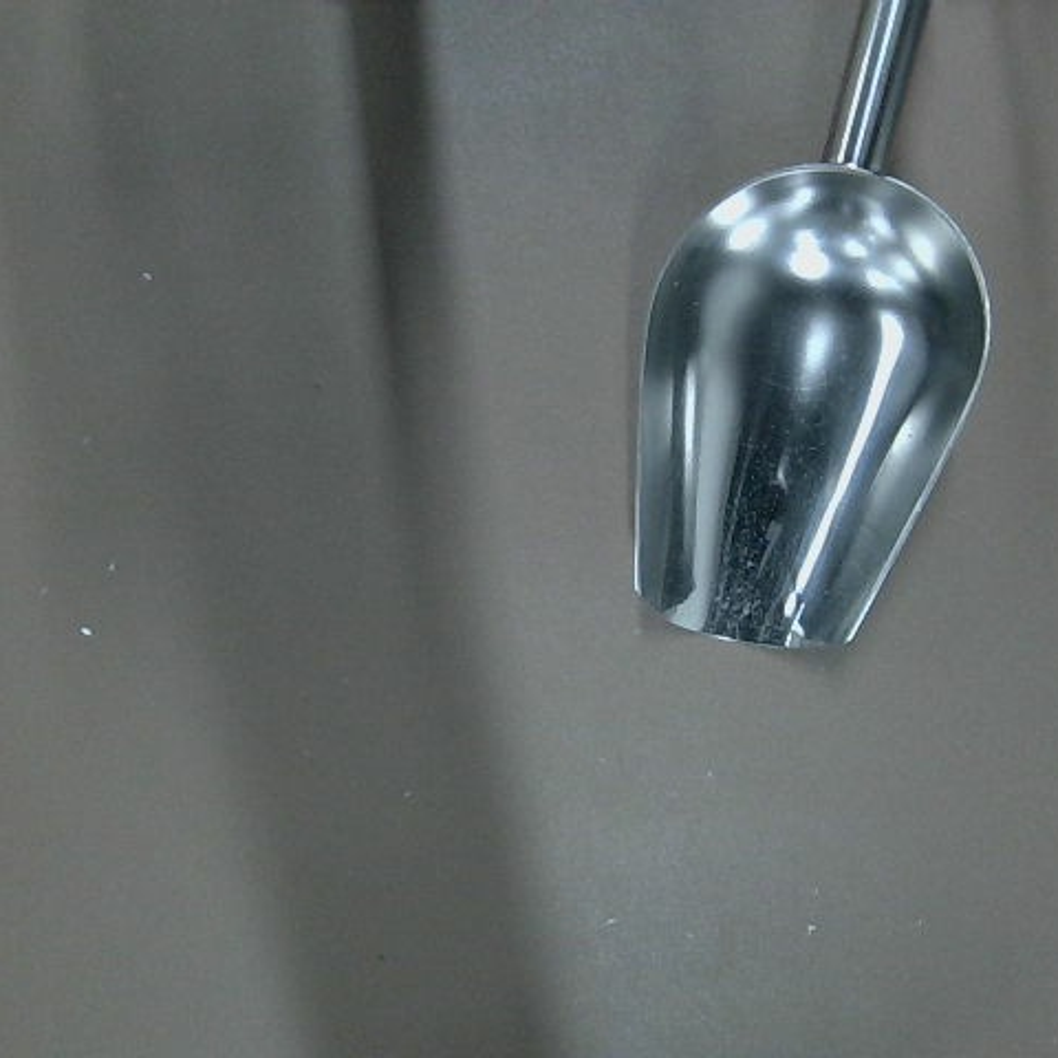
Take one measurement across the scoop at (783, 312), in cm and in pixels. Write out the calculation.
Physical size ≈ 9.6 cm
Endpoints: (656, 291), (987, 346)
Apparent size = sqrt((987 - 656)^2 + (346 - 291)^2) = 336 px
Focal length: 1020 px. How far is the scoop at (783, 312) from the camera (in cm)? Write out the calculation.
Distance from the camera = focal length * physical size / apparent size = 1020 * 9.6 / 336 = 29.1 cm
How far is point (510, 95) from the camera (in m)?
0.321
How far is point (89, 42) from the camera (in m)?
0.322
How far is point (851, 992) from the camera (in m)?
0.345
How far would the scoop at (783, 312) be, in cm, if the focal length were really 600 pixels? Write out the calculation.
Distance from the camera = focal length * physical size / apparent size = 600 * 9.6 / 336 = 17.1 cm
